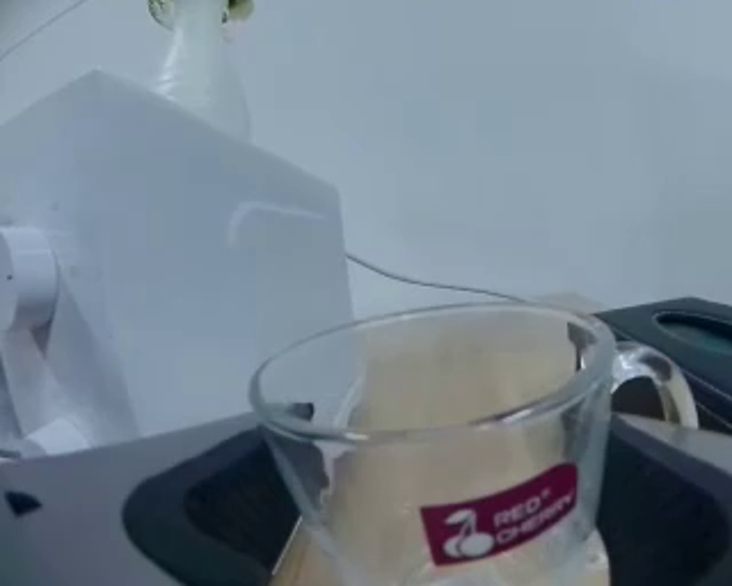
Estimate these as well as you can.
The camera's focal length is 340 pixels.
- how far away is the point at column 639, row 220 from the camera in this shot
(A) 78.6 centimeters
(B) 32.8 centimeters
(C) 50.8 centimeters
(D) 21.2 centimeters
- A
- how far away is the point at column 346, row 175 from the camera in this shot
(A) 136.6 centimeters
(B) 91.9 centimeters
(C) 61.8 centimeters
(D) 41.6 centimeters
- B
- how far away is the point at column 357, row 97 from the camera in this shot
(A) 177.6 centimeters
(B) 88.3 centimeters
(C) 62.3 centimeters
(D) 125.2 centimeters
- B
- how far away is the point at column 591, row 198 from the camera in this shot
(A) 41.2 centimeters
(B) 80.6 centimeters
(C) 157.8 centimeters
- B
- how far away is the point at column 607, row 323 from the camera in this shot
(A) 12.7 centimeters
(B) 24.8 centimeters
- B
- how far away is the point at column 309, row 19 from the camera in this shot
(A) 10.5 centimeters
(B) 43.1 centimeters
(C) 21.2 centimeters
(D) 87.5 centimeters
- D
